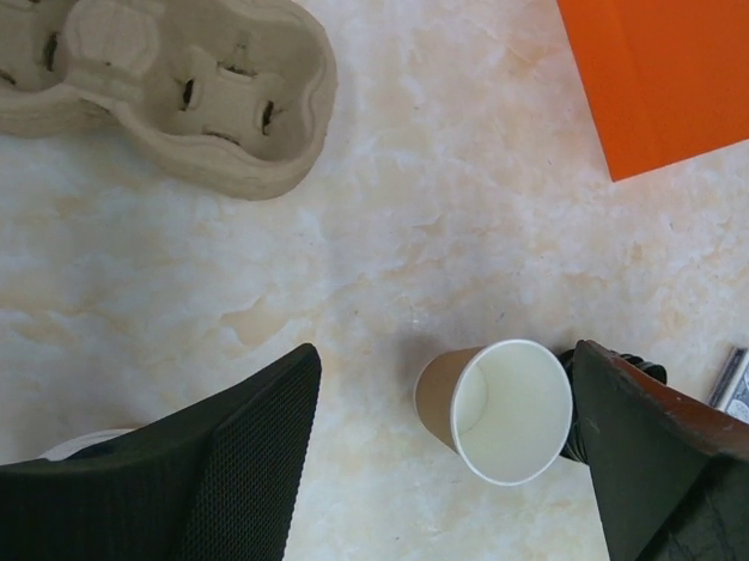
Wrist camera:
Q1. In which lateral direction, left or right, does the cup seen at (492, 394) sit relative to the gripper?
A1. The answer is right.

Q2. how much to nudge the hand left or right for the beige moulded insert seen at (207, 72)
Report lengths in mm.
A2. Roughly 140mm left.

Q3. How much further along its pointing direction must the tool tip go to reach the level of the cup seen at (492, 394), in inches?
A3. Something like 4.5in.

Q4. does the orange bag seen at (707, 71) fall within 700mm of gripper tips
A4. yes

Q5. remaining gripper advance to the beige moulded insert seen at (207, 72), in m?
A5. 0.206m ahead.

